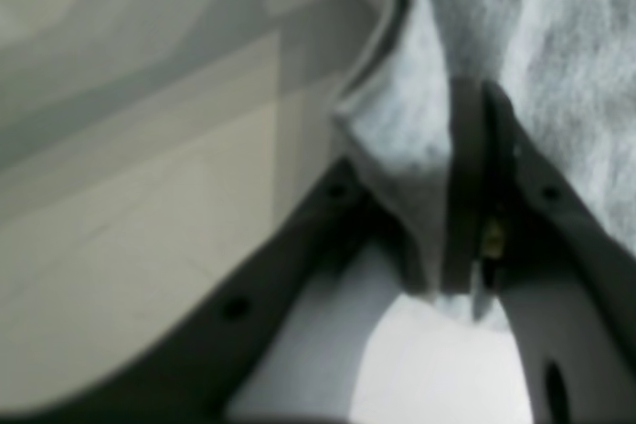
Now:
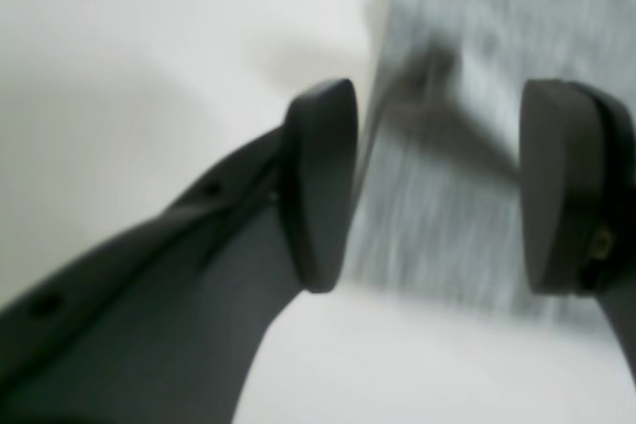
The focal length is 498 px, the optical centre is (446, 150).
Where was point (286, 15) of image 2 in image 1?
out of view
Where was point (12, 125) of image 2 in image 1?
out of view
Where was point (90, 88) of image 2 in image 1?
out of view
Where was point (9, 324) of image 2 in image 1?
on the gripper
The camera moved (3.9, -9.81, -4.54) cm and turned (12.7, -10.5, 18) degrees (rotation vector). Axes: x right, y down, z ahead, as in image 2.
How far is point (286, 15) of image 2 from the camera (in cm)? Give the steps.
Match in image 1: out of view, so can't triangulate
Depth by eye ≈ 22.3 cm
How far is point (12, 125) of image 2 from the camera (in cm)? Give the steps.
Match in image 1: out of view, so can't triangulate
Depth by eye ≈ 18.6 cm
